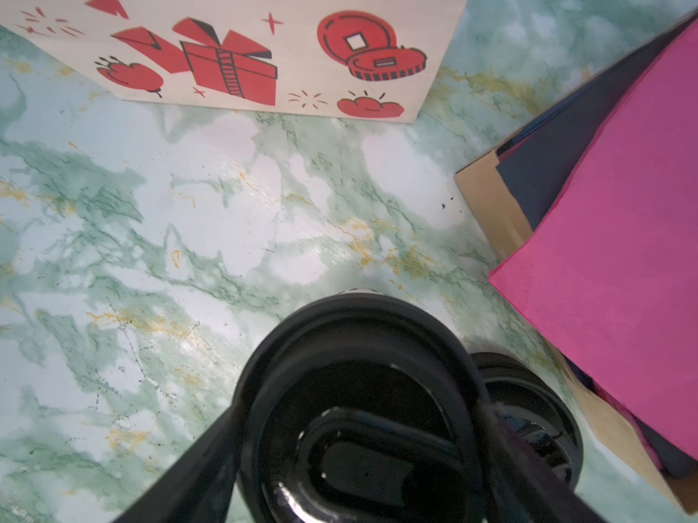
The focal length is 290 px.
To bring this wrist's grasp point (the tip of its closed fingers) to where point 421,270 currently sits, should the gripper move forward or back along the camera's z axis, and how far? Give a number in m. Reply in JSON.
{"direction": "forward", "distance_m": 0.108}

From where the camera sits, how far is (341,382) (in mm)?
87

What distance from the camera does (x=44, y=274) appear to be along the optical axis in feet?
0.713

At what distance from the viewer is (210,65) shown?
0.156 m

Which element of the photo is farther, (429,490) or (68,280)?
(68,280)

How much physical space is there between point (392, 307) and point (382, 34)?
0.104 metres

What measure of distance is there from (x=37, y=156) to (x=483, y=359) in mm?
338

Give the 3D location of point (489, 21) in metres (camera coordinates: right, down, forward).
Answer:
(0.095, -0.153, 0.191)

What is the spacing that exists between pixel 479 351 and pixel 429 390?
14.1 cm

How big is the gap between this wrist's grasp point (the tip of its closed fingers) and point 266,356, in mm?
34

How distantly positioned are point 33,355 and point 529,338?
14.03 inches

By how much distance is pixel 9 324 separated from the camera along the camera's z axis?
8.69 inches

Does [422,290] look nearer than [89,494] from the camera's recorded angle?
Yes

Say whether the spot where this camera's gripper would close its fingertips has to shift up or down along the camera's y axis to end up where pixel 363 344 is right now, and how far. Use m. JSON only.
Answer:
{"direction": "up", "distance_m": 0.026}

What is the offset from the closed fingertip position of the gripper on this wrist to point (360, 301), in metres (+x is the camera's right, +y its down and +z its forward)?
(0.002, -0.035, 0.003)

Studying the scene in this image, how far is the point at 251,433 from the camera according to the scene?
8.9cm

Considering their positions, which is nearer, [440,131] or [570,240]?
[570,240]

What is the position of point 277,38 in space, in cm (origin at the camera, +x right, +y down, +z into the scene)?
(-3.1, -9.3, 12.8)

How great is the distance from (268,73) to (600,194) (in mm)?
179

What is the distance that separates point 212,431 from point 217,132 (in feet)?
0.611

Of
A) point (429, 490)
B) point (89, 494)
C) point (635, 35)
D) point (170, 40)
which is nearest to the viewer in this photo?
point (429, 490)

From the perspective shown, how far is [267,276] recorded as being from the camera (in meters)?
0.209

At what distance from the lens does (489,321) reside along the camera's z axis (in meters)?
0.203

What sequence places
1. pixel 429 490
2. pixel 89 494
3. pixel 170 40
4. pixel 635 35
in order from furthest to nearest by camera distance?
pixel 89 494
pixel 635 35
pixel 170 40
pixel 429 490

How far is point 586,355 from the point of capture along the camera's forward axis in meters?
0.146

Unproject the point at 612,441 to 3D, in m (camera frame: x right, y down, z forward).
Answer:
(0.167, 0.108, 0.183)

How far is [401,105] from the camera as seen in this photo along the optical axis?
171mm
